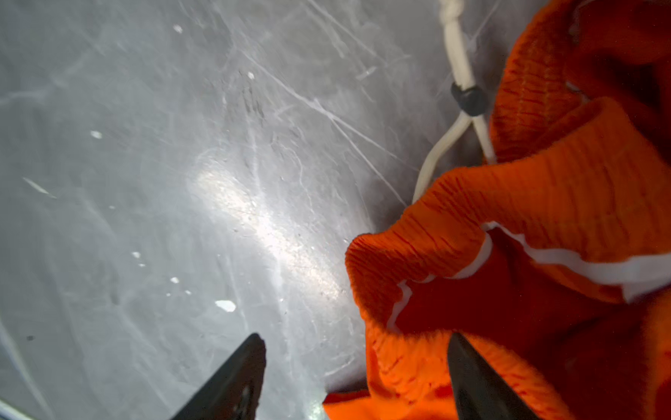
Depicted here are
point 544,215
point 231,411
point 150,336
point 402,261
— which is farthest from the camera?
point 150,336

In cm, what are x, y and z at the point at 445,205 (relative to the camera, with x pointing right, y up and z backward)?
(4.9, 0.2, -10.9)

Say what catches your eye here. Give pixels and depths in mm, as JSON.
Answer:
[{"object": "orange waistband", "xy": [563, 200], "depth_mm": 85}, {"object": "pale drawstring", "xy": [455, 40], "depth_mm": 120}]

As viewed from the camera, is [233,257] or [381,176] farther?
[233,257]

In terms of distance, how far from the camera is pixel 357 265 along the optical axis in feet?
0.411

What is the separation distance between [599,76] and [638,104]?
0.020m

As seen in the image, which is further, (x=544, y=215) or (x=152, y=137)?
(x=152, y=137)

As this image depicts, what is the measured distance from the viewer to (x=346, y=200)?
15.2 centimetres

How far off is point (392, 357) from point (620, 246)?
0.305 ft

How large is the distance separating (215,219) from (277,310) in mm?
70

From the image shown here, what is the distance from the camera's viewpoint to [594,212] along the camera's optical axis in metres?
0.083

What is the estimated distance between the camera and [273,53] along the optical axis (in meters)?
0.130

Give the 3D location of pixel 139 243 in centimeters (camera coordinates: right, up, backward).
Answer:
(-12.3, -1.9, -17.1)

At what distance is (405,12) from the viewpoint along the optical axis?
120mm

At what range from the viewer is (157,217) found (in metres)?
0.165

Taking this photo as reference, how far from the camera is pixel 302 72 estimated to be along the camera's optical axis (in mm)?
132

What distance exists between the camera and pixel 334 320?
180 millimetres

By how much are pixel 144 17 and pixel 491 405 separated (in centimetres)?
20.0
